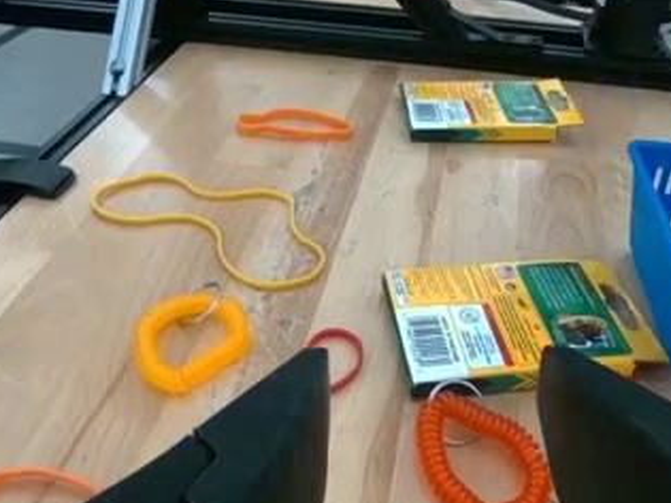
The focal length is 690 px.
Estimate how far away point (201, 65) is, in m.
0.54
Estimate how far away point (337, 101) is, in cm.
50.0
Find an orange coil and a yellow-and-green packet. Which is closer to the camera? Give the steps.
Orange coil: pixel (484, 461), depth ≈ 26.0 cm
Yellow-and-green packet: pixel (518, 316), depth ≈ 30.8 cm
Compare the depths: 26.0 < 30.8
Answer: orange coil
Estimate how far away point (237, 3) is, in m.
0.60
